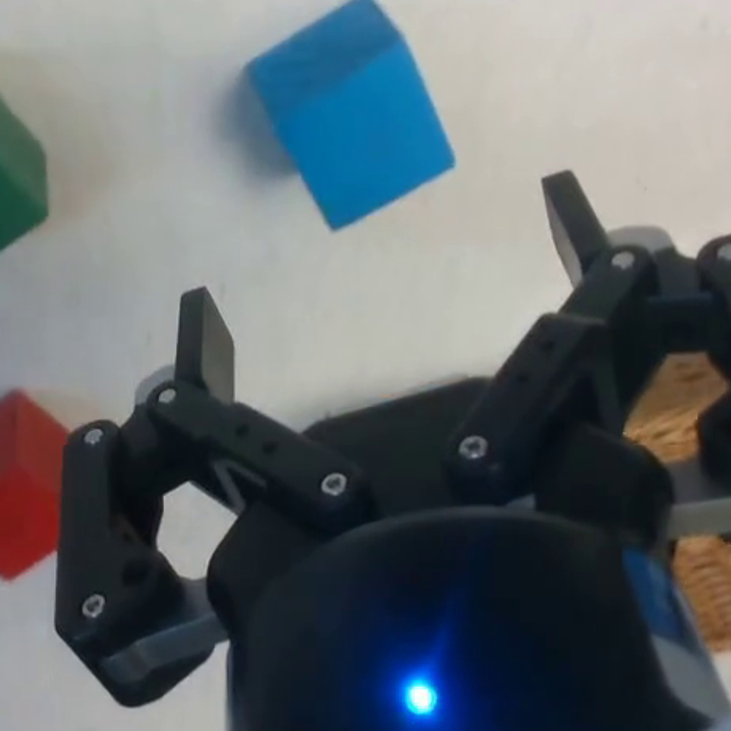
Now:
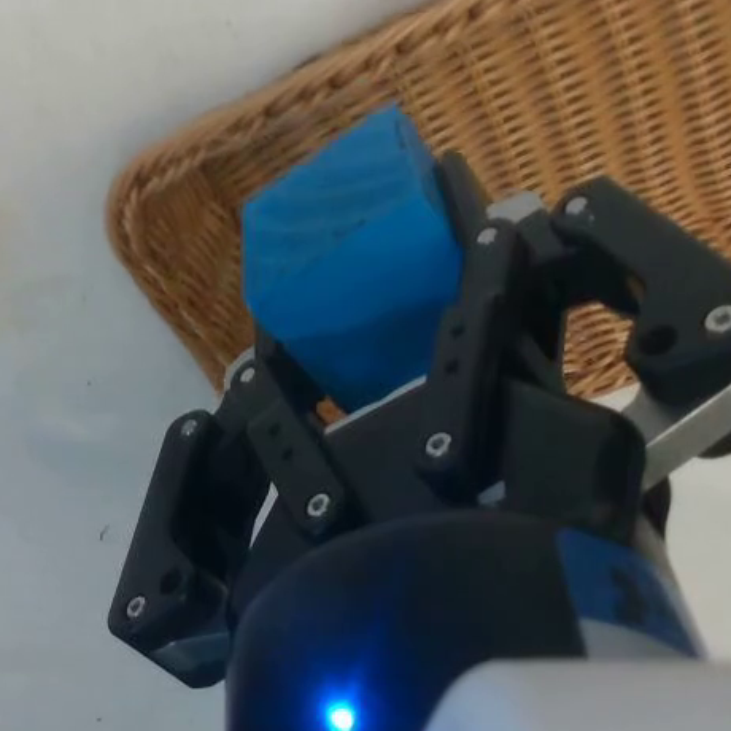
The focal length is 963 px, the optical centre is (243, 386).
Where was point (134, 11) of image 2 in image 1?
[357, 334]
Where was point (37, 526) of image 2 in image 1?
[22, 722]
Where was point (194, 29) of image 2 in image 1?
[395, 355]
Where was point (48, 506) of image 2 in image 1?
[45, 704]
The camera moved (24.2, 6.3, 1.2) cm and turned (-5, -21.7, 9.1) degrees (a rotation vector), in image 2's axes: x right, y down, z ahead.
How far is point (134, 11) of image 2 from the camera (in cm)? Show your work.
In image 1: (357, 334)
Lens distortion: small
Without the rotation = (357, 334) rotated by (5, 21.7, -9.1) degrees = (748, 184)
Disparity in x = 748 - 134 = 614 px
Pixels from centre = 748 - 243 = 505 px
Depth = (focal length * move right - pixels from centre * move ahead) / disparity = (963 * 24.2 - 505 * 1.2) / 614 = (23304.6 - 606) / 614 = 22698.6 / 614 = 37.0 cm
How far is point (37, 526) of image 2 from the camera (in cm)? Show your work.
In image 1: (22, 722)
Lens distortion: small
Without the rotation = (22, 722) rotated by (5, 21.7, -9.1) degrees = (439, 629)
Disparity in x = 439 - 37 = 402 px
Pixels from centre = 439 - 243 = 196 px
Depth = (focal length * move right - pixels from centre * move ahead) / disparity = (963 * 24.2 - 196 * 1.2) / 402 = (23304.6 - 235.2) / 402 = 23069.4 / 402 = 57.4 cm
